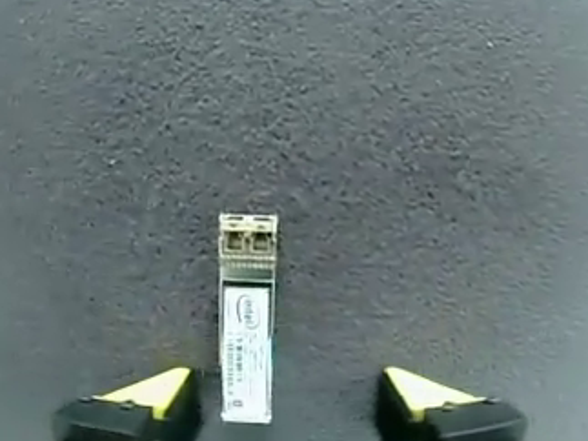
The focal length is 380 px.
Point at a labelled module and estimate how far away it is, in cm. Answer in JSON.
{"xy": [246, 237], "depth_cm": 9.0}
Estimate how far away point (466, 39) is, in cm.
9.5
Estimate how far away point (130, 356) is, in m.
0.10
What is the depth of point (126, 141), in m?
0.09
